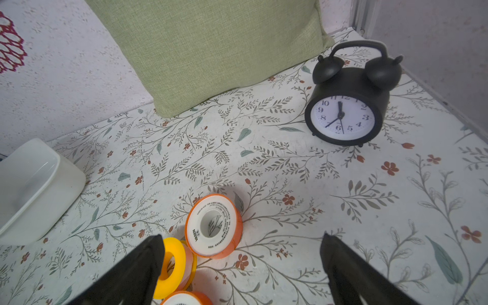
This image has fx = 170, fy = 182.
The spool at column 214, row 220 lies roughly 16.1 cm from the fingertips.
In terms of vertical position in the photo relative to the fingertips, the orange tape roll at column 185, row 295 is further down.
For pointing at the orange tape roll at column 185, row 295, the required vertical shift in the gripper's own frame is down.
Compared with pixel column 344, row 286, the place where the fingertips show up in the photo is higher.
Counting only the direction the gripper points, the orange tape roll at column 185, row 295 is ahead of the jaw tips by 3.6 cm.
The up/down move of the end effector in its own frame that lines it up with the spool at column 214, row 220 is 10.7 cm down.
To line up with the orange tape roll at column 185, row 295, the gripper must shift left.
